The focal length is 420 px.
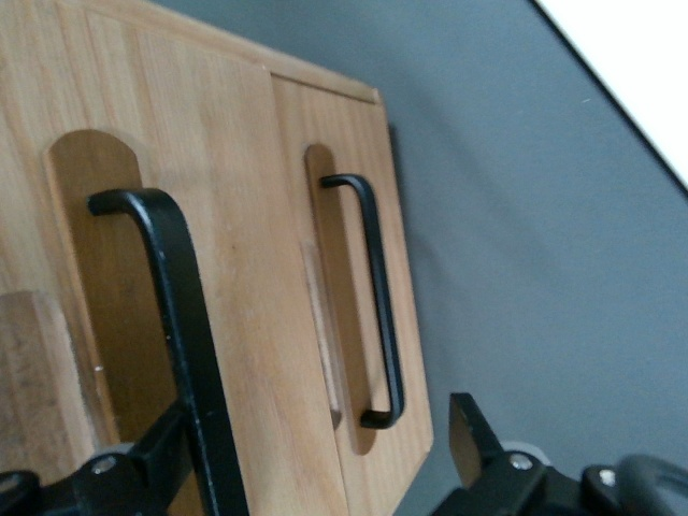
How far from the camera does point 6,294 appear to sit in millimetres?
118

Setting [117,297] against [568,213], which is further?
[568,213]

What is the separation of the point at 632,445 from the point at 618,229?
0.171 meters

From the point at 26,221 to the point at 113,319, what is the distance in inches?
1.55

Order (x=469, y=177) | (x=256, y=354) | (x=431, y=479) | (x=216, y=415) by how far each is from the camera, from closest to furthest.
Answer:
1. (x=216, y=415)
2. (x=256, y=354)
3. (x=469, y=177)
4. (x=431, y=479)

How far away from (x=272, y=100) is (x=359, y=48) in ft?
0.606

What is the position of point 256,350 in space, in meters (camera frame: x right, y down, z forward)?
(-0.043, 0.043, 0.194)

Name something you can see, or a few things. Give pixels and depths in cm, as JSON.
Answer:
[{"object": "bottom drawer", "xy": [355, 291], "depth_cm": 28.0}]

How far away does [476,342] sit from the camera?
14.49 inches

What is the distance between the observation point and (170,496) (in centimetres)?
11.5

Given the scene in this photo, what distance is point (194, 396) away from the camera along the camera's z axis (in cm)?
11.9

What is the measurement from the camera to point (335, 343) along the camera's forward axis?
0.256 meters

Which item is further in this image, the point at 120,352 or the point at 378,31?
the point at 378,31

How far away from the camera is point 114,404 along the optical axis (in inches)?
5.36

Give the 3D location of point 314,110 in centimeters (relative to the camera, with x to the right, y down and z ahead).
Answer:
(-2.2, -9.4, 26.2)

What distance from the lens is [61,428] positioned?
12.5 centimetres

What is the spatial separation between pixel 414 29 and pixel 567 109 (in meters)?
0.139

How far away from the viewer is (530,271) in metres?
0.334
